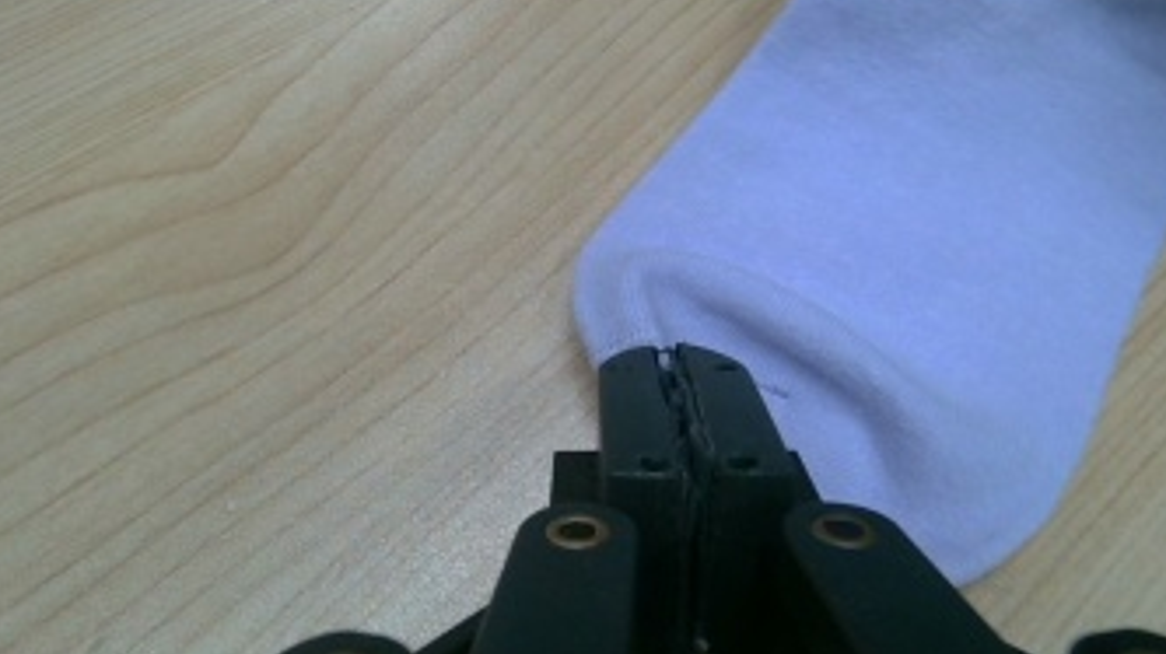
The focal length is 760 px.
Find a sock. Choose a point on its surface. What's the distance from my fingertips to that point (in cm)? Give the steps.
Where the fingertips would meet: pixel (653, 418), depth ≈ 11.4 cm
Sock: pixel (891, 232), depth ≈ 11.9 cm
Ahead = object depth - fingertip depth = 11.9 - 11.4 = 0.5 cm
Right of the fingertips ≈ 3.8 cm
Down from the fingertips ≈ -2.9 cm
Distance = √(ahead² + right² + down²) = √(0.5² + 3.8² + (-2.9)²) = 4.8 cm
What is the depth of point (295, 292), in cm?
12.6
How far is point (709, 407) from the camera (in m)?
0.085
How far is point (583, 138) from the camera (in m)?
0.142
